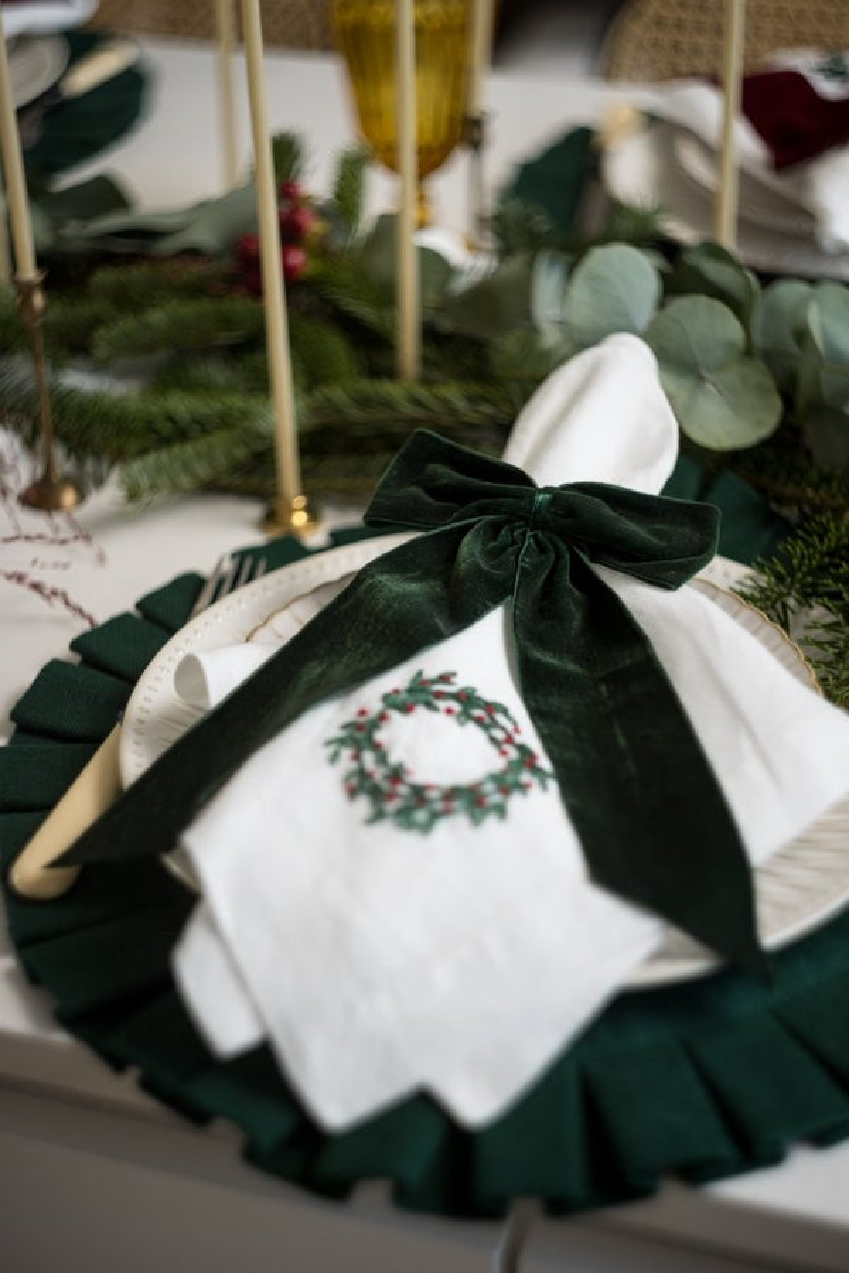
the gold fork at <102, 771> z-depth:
0.889 meters.
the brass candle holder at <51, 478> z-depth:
1.168 meters.
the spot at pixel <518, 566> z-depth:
0.915 meters.
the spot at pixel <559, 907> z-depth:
0.781 meters.
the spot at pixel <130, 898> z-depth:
0.857 meters.
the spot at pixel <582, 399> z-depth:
0.979 meters.
